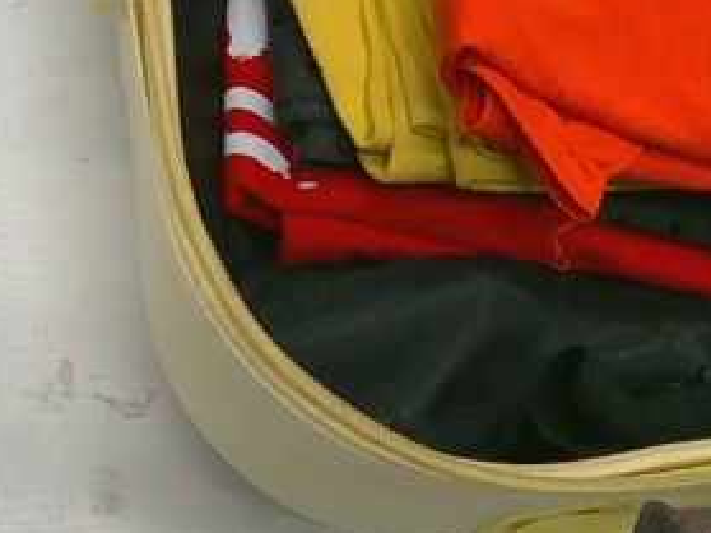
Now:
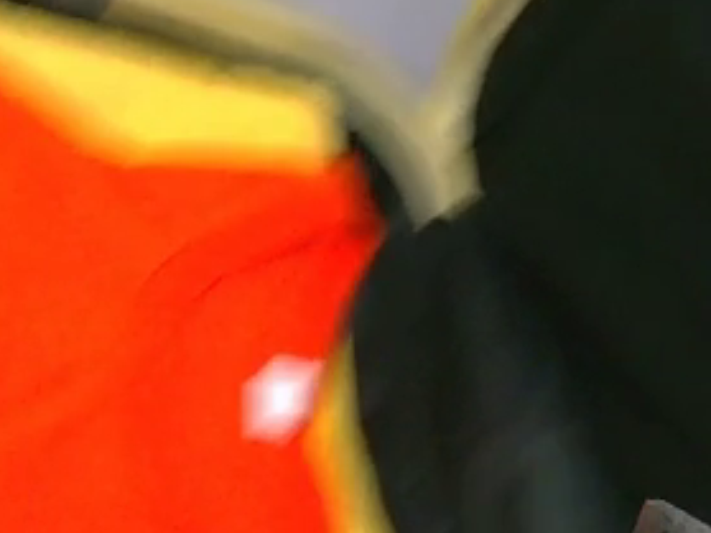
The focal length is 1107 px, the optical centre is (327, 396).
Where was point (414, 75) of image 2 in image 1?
out of view
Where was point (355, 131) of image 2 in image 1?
out of view
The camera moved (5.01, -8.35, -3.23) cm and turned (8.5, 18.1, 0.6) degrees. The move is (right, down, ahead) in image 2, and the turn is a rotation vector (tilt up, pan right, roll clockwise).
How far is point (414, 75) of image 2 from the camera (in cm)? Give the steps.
Same point in image 1: out of view, so can't triangulate
Estimated depth ≈ 75.8 cm
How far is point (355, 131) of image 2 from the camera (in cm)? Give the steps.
Same point in image 1: out of view, so can't triangulate
Estimated depth ≈ 58.0 cm
